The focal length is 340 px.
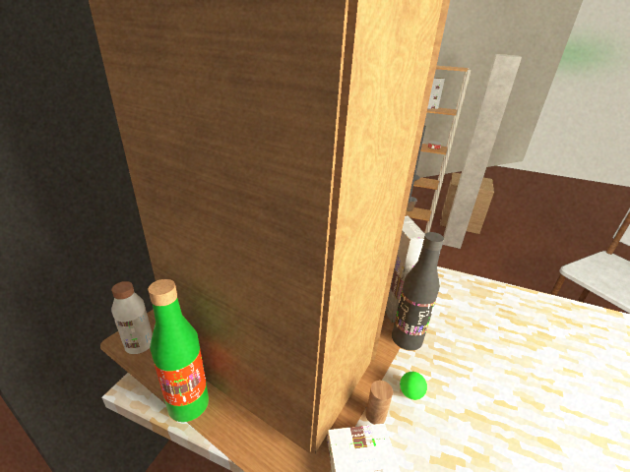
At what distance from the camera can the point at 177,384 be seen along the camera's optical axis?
0.46 meters

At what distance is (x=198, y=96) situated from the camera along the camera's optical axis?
12.15 inches

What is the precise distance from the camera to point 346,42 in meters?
0.22

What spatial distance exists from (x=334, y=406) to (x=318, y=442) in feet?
0.16

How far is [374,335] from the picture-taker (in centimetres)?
56.9

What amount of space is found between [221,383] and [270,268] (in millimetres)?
287

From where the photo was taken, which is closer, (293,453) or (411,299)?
(293,453)

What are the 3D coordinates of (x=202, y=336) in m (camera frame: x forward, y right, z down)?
(0.505, -0.166, 0.149)

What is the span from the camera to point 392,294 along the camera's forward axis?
68.7cm

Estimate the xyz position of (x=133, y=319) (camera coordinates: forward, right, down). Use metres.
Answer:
(0.567, -0.300, 0.138)

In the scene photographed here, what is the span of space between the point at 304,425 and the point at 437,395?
0.24 meters

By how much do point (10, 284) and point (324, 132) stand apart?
758 millimetres

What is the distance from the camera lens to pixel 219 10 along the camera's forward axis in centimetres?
26.0

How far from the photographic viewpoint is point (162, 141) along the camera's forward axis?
14.28 inches

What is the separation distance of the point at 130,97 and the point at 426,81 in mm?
320

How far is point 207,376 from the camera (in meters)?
0.56

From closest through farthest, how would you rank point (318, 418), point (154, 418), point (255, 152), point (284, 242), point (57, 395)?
point (255, 152) → point (284, 242) → point (318, 418) → point (154, 418) → point (57, 395)

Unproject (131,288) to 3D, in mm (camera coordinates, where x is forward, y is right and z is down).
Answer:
(557, -298, 86)

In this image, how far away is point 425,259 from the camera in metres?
0.56

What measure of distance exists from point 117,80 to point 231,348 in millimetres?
351

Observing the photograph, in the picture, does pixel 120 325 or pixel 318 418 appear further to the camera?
pixel 120 325

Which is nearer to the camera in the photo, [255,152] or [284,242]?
[255,152]

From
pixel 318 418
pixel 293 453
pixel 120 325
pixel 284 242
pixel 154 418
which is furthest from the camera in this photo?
pixel 120 325
